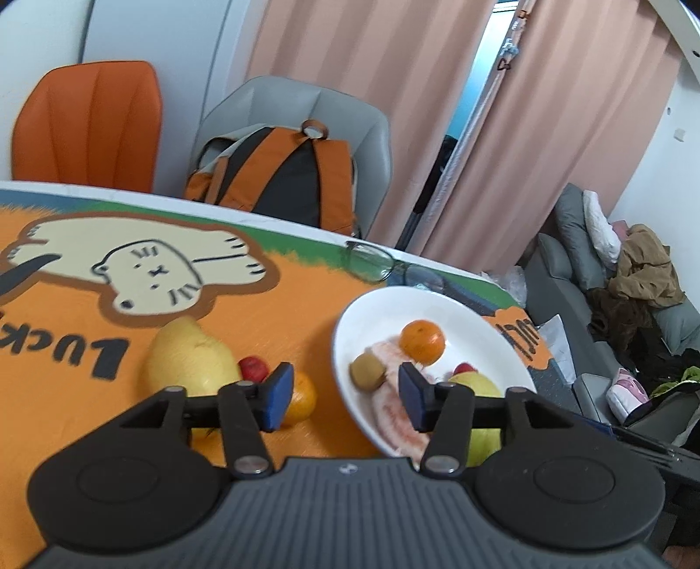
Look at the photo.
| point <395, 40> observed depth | 106.4 cm |
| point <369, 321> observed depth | 28.8 cm |
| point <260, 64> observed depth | 108.3 cm |
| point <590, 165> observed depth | 152.7 cm |
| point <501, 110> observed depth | 124.6 cm |
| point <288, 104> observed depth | 68.6 cm |
